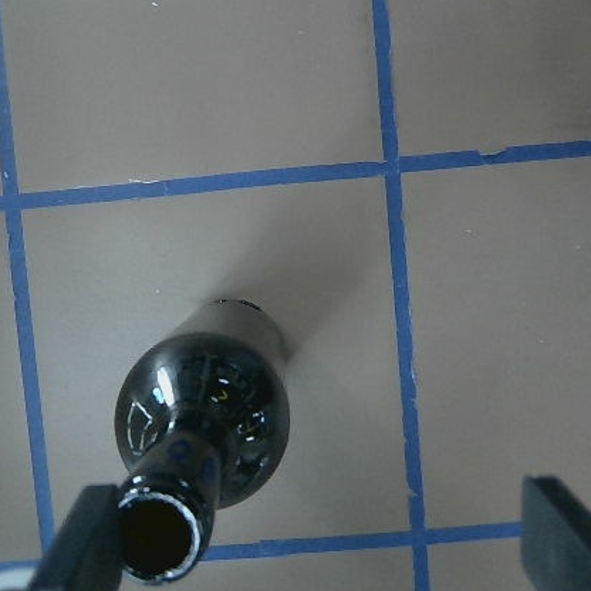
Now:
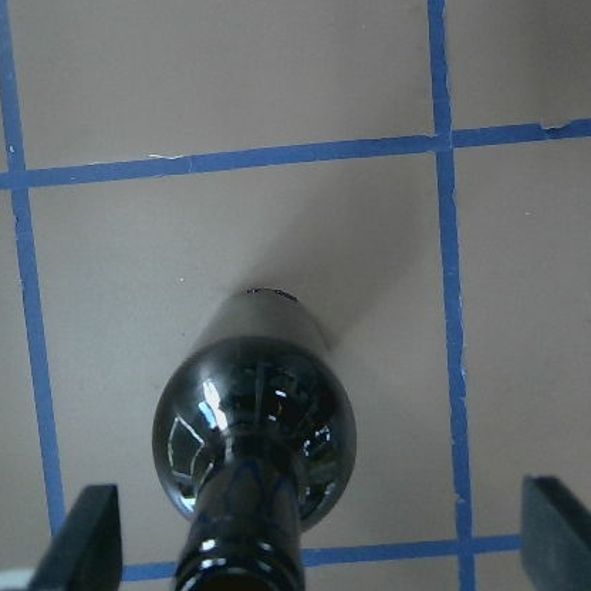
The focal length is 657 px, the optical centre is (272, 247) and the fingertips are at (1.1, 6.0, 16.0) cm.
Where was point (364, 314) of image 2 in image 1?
[322, 322]
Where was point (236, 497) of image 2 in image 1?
[170, 454]
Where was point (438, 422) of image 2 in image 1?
[391, 422]
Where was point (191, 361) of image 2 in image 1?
[148, 353]
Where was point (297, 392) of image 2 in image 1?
[238, 381]
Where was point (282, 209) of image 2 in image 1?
[247, 228]
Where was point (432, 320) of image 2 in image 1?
[384, 328]
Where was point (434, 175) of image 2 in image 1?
[383, 197]
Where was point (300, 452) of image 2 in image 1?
[234, 429]
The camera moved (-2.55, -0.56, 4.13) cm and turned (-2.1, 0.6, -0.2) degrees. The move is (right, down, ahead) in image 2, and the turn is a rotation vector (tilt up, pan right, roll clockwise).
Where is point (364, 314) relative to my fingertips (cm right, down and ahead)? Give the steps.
In image 1: (322, 322)
Lens distortion: small
With the camera's turn undone = (322, 322) rotated by (2.1, -0.6, 0.2) degrees = (315, 298)
Disparity in x = 315 − 364 = -49 px
Pixels from centre = 315 − 272 = 43 px
Depth = (focal length × move right − pixels from centre × move ahead) ÷ disparity = (657 × (-2.55) − 43 × 4.13) ÷ (-49) = (-1675.35 − 177.59) ÷ (-49) = -1852.94 ÷ (-49) = 37.8 cm
Right of the camera = (x − centre x) × depth ÷ focal length = (364 − 272) × 37.8 ÷ 657 = 5.3 cm
Down from the camera = (y − centre y) × depth ÷ focal length = (314 − 247) × 37.8 ÷ 657 = 3.9 cm
Offset = (right, down, depth) − fingertips = (5.3, 3.9, 37.8) − (1.1, 6.0, 16.0) = (4.2, -2.1, 21.8) cm
If I closed now, would that point be between the fingertips? no
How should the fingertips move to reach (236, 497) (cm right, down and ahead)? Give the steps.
In image 1: (170, 454)
Lens distortion: small
With the camera's turn undone = (170, 454) rotated by (2.1, -0.6, 0.2) degrees = (163, 428)
Disparity in x = 163 − 236 = -73 px
Pixels from centre = 163 − 272 = -109 px
Depth = (focal length × move right − pixels from centre × move ahead) ÷ disparity = (657 × (-2.55) − (-109) × 4.13) ÷ (-73) = (-1675.35 − (-450.17)) ÷ (-73) = -1225.18 ÷ (-73) = 16.8 cm
Right of the camera = (x − centre x) × depth ÷ focal length = (236 − 272) × 16.8 ÷ 657 = -0.9 cm
Down from the camera = (y − centre y) × depth ÷ focal length = (497 − 247) × 16.8 ÷ 657 = 6.4 cm
Offset = (right, down, depth) − fingertips = (-0.9, 6.4, 16.8) − (1.1, 6.0, 16.0) = (-2.0, 0.4, 0.8) cm
If I closed now, would that point be between the fingertips? maybe
